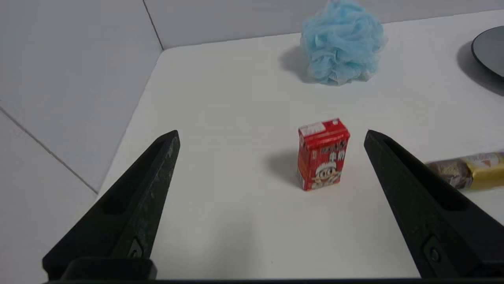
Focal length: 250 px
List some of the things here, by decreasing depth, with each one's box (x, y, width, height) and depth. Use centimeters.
- blue bath pouf: [300, 0, 87, 85], 39.6 cm
- small red box: [298, 119, 52, 72], 26.4 cm

